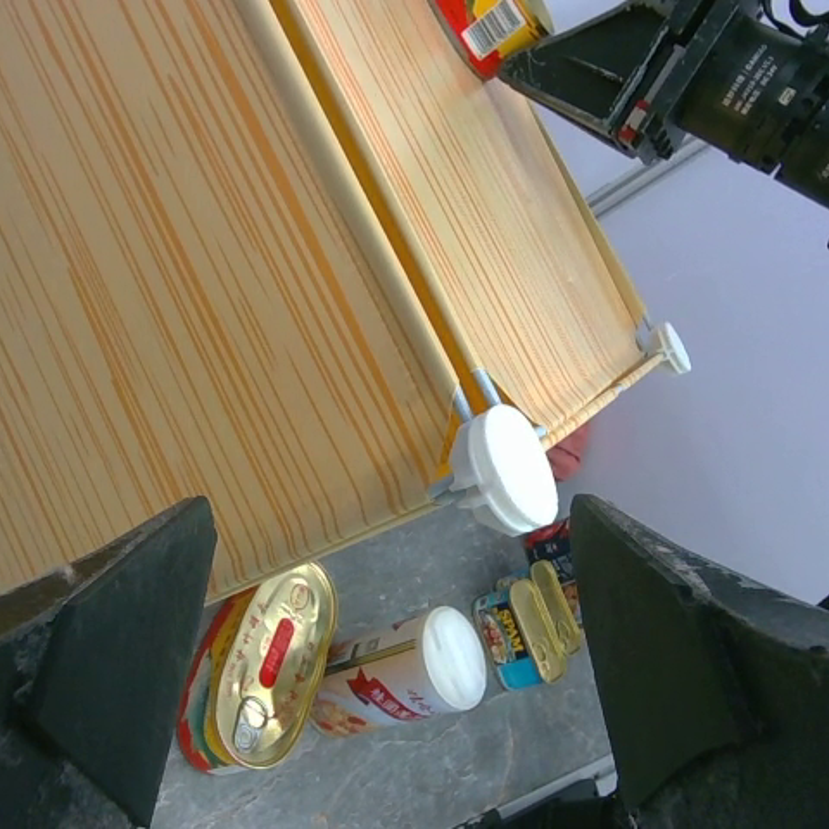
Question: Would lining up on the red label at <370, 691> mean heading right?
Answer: no

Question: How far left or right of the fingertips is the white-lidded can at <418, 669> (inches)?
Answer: I'd say 0.6 in to the right.

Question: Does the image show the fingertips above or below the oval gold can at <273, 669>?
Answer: The fingertips appear above the oval gold can at <273, 669> in the image.

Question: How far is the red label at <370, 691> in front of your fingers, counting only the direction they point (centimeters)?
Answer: That'd be 6.1 cm.

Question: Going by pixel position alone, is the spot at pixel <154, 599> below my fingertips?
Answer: Yes.

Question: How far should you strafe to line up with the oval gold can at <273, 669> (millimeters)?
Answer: 76 mm to the left to line up with the oval gold can at <273, 669>.

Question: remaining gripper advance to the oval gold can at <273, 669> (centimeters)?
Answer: The oval gold can at <273, 669> is 6.9 cm ahead.

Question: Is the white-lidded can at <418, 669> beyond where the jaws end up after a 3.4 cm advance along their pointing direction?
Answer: yes

